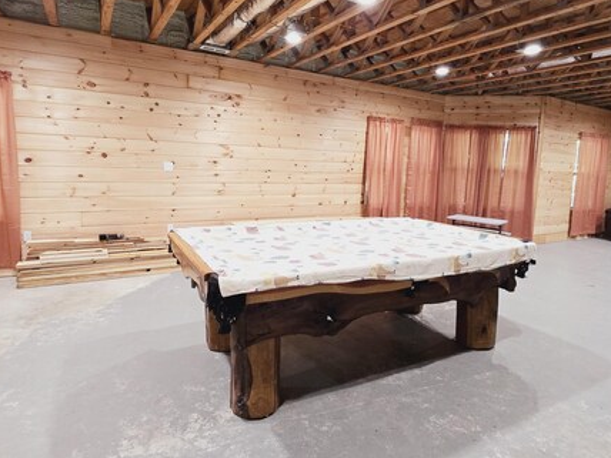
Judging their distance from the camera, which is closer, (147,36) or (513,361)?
(513,361)

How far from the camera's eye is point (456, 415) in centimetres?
202

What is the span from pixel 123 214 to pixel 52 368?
2.45 meters

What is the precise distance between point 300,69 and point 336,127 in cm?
103

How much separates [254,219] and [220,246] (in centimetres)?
301

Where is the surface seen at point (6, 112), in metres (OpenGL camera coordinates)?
(-3.02, 1.20, -3.67)

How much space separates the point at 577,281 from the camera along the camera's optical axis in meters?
4.46

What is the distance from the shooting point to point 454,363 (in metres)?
2.55

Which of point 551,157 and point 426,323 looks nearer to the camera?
point 426,323

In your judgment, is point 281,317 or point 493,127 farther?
point 493,127

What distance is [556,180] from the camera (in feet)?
22.5

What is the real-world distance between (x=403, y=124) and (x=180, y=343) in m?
5.09

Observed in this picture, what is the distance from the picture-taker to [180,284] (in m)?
4.00

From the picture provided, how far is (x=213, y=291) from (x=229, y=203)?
11.8 ft

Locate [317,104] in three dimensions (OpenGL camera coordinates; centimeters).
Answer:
(18, 191, -551)

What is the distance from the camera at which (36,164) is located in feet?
12.9

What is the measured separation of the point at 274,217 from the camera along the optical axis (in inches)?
213

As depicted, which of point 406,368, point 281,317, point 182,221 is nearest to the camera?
point 281,317

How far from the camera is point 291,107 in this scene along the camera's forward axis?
209 inches

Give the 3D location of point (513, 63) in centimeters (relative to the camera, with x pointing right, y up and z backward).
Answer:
(268, 215, -465)

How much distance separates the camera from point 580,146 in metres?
7.13

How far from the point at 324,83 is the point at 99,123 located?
10.3 ft

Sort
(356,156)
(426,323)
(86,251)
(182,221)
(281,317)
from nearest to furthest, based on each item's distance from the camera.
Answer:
(281,317), (426,323), (86,251), (182,221), (356,156)
